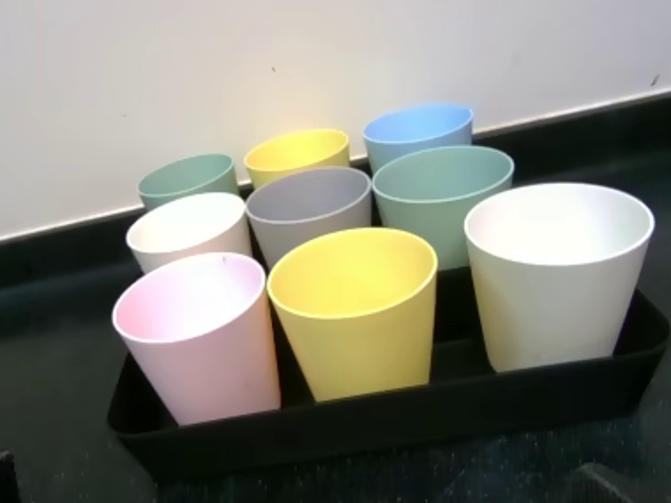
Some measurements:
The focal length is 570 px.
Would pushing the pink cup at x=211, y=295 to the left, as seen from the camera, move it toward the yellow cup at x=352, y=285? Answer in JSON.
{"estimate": "no"}
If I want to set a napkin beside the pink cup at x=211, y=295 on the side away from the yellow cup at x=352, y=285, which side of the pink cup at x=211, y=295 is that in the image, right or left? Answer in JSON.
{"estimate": "left"}
